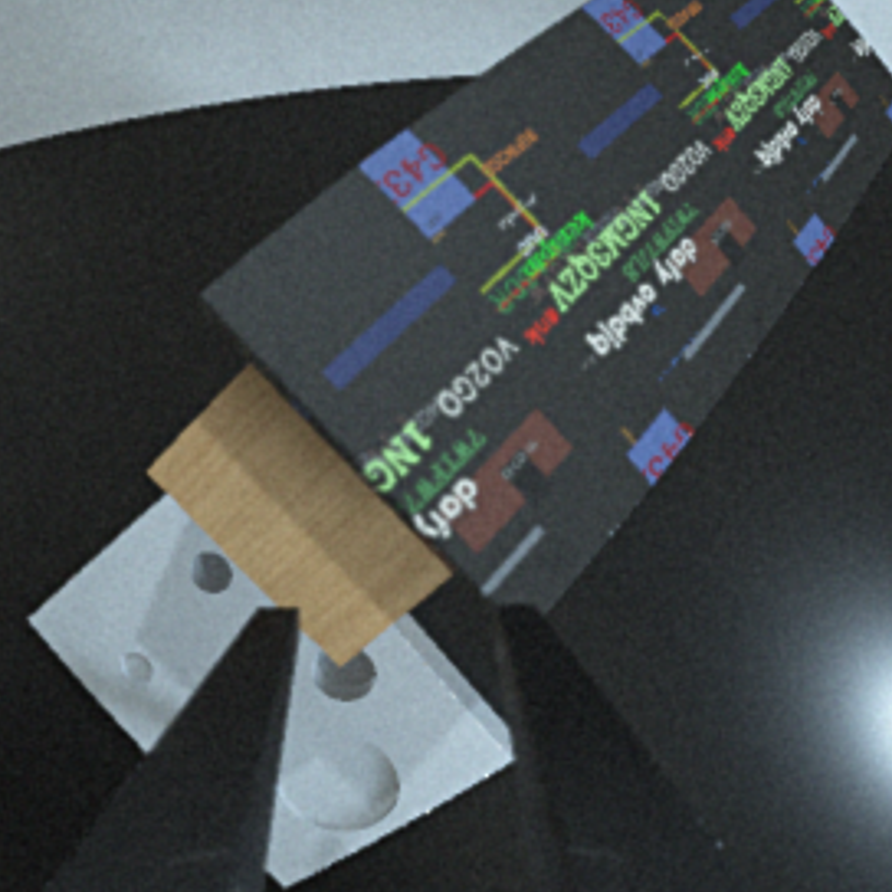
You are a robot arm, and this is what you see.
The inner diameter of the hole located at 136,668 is 1.2cm.
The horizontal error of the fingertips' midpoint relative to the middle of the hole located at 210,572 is 7.9cm.
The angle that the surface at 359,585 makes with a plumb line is 90 deg.
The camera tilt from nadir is 11 deg.
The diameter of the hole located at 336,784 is 4.4cm.
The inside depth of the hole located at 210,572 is 1.1cm.
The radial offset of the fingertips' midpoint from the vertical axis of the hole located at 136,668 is 12.5cm.
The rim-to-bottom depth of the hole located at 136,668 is 0.3cm.
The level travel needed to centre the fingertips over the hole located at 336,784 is 12.0cm.
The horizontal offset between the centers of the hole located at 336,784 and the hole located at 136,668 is 8.0cm.
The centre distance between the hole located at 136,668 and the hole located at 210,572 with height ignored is 4.8cm.
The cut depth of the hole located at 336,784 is 0.4cm.
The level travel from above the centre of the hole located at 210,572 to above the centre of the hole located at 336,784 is 8.7cm.
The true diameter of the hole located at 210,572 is 1.4cm.
